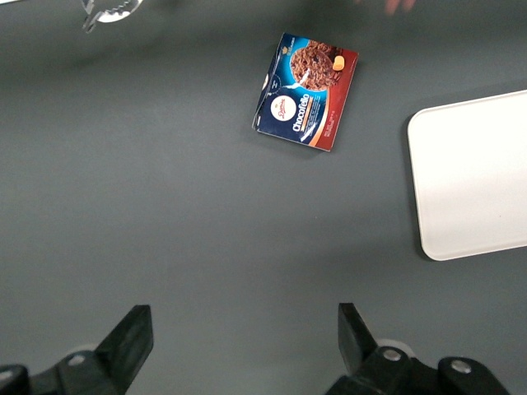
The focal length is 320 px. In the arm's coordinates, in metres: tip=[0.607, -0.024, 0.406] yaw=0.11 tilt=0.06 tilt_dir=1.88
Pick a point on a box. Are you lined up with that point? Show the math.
Box: pixel (310, 74)
Where the gripper would land: (260, 207)
Error right in the image ≈ 0.081 m
Error up in the image ≈ 0.213 m
Image right, in the arm's axes = (cos(yaw), sin(yaw)) = (cos(0.11), sin(0.11)) = (0.994, 0.110)
Image up, in the arm's axes = (-sin(yaw), cos(yaw)) = (-0.110, 0.994)
Move = error right × image right + error up × image up = 0.081 × (0.994, 0.110) + 0.213 × (-0.110, 0.994) = (0.057, 0.221) m
New position = tip + move = (0.607, -0.024) + (0.057, 0.221) = (0.664, 0.197) m
Distance to move = √(0.057² + 0.221²) = 0.228 m
Lined up (within 0.02 m)? 0.228 ≥ 0.02, so no
